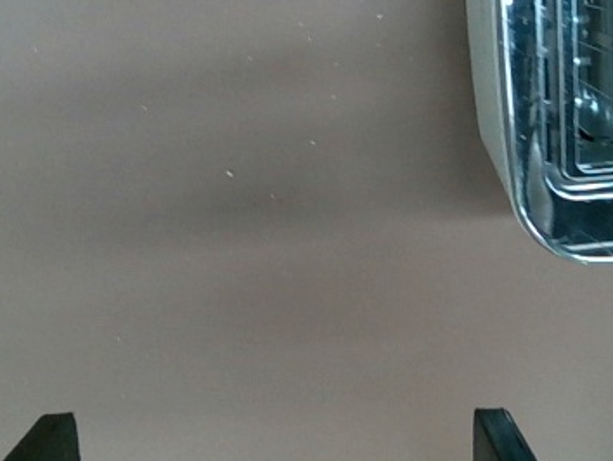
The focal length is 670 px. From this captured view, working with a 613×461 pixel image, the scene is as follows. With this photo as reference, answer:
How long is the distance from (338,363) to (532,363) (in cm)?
16.5

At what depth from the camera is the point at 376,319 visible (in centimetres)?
57.6

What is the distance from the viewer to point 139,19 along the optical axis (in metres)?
0.506

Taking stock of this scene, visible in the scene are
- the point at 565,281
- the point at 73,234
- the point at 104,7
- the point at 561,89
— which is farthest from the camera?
the point at 73,234

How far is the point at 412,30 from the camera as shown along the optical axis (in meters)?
0.482

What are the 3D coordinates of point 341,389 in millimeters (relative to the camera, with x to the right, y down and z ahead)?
(32, 140, 607)

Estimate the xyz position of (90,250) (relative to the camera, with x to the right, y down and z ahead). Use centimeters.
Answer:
(-18.7, 1.7, 58.8)

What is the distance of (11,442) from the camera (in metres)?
0.682

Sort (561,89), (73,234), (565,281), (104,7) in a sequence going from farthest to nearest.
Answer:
(73,234) > (565,281) > (104,7) > (561,89)

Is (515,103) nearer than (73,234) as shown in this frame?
Yes

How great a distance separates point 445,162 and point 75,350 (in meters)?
0.378

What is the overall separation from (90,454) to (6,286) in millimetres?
188

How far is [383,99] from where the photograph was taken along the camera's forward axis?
505mm

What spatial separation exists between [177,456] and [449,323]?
29.5 cm

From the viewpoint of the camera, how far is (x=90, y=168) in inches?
22.00

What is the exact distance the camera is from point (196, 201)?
55.7 centimetres

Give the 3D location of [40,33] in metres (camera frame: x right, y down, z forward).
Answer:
(-0.210, -0.155, 0.521)

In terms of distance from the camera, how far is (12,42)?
52.7 cm

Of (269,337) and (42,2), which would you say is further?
(269,337)

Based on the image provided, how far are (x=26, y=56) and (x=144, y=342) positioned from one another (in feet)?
0.873

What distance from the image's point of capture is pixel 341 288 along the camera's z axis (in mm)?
570

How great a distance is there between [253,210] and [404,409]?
225mm

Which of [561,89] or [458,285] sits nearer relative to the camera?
[561,89]
